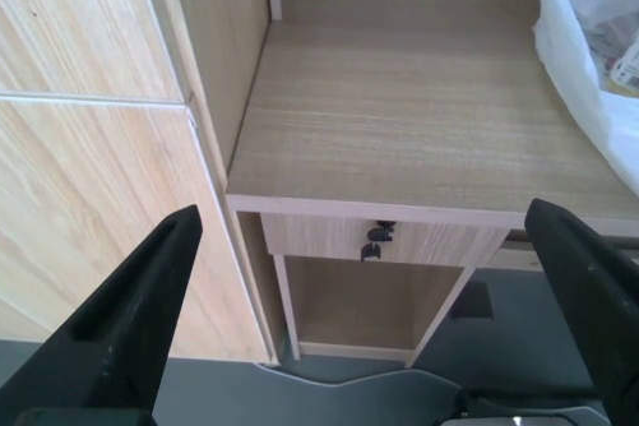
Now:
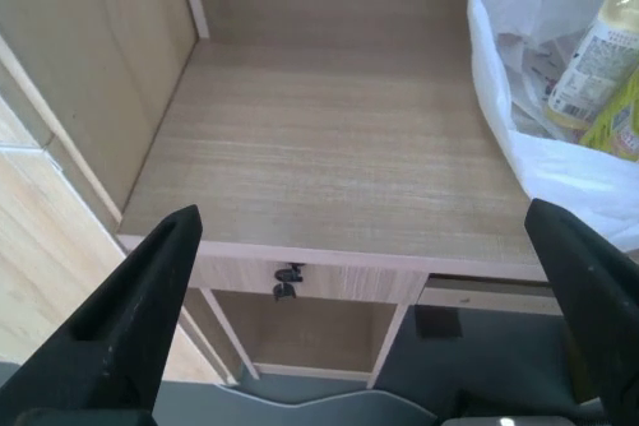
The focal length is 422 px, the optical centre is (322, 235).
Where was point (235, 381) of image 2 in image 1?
[277, 362]
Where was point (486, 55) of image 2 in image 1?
[567, 24]
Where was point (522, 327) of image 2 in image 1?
[553, 308]
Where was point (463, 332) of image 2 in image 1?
[494, 313]
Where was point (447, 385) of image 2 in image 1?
[483, 364]
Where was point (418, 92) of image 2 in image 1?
[486, 68]
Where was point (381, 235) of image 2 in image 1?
[472, 194]
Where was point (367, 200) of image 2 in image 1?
[454, 164]
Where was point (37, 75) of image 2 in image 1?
[192, 35]
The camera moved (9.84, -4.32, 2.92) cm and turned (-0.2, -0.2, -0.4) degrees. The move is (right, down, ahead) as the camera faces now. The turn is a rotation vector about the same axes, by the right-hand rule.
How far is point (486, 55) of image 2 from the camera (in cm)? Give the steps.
Match in image 1: (567, 24)
Lens distortion: small
With the camera's turn undone = (567, 24) rotated by (0.2, 0.2, 0.4) degrees = (571, 23)
Parallax in x = 571 - 486 = 85 px
Pixels from centre = 571 - 322 = 249 px
Depth = (focal length · move right - pixels from centre · move ahead) / parallax = (422 · 9.84 - 249 · 2.92) / 85 = (4152.48 - 727.08) / 85 = 3425.4 / 85 = 40.3 cm
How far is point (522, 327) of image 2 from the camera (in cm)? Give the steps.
Match in image 1: (553, 308)
Lens distortion: small
With the camera's turn undone = (553, 308) rotated by (0.2, 0.2, 0.4) degrees = (554, 308)
Parallax in x = 554 - 522 = 32 px
Pixels from centre = 554 - 322 = 232 px
Depth = (focal length · move right - pixels from centre · move ahead) / parallax = (422 · 9.84 - 232 · 2.92) / 32 = (4152.48 - 677.44) / 32 = 3475.04 / 32 = 108.6 cm
